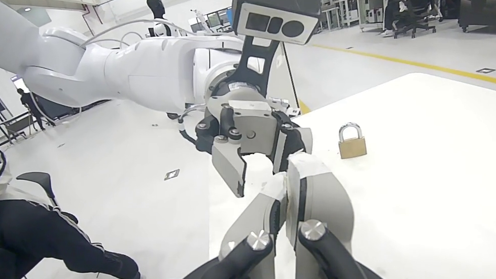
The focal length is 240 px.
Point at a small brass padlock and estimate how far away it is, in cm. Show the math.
Position in the image: (353, 147)
Edges: (339, 142), (364, 137)
Apparent span = √((364 − 339)² + (142 − 137)²) = 25 px
Real span ≈ 4.1 cm
Distance from the camera = focal length × real span ÷ apparent span = 240 × 4.1 ÷ 25 = 39.4 cm
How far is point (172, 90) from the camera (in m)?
0.297
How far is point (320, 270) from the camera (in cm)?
8.2
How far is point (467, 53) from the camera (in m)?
2.689
